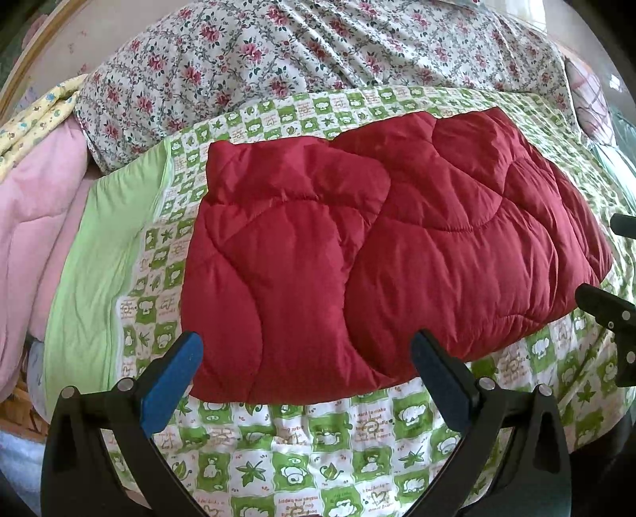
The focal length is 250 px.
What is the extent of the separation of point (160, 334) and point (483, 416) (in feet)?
1.091

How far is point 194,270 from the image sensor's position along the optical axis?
0.684 feet

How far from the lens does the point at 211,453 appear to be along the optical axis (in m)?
0.174

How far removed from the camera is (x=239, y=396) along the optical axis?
6.69 inches

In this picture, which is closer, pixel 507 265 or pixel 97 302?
pixel 507 265

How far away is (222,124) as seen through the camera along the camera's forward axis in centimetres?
48.1

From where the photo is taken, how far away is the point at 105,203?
0.500 m

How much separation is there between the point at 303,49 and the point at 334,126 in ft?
0.652

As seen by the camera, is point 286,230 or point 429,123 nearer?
point 286,230

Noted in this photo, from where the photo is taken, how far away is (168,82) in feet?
1.266

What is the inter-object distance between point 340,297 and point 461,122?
0.273 metres

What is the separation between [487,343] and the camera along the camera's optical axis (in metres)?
0.143

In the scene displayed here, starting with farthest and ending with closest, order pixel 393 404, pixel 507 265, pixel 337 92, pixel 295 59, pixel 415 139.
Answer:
pixel 337 92 > pixel 295 59 > pixel 415 139 > pixel 393 404 > pixel 507 265

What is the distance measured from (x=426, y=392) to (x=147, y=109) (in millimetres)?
738

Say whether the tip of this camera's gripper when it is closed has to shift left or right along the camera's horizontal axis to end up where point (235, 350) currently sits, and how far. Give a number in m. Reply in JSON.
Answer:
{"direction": "left", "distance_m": 0.053}

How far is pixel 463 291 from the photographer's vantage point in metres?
0.142

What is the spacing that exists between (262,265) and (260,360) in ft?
0.237

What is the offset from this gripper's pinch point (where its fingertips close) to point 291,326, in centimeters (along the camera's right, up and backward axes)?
(-1.0, -1.1, -3.4)

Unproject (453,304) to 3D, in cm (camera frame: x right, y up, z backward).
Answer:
(9.9, -3.0, -14.2)

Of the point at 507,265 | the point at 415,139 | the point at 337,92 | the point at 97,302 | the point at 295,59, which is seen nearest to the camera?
the point at 507,265

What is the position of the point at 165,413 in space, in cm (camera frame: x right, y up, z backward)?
(-5.0, -5.4, -6.4)

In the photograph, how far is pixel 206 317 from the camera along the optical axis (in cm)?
18.2

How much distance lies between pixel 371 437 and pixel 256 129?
578 millimetres

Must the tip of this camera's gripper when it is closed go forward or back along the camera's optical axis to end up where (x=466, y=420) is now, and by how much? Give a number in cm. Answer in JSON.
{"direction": "back", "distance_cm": 7.9}

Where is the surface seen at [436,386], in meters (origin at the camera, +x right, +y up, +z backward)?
(0.050, -0.049, -0.076)

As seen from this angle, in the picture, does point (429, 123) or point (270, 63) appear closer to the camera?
point (429, 123)

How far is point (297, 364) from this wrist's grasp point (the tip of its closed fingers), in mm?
46
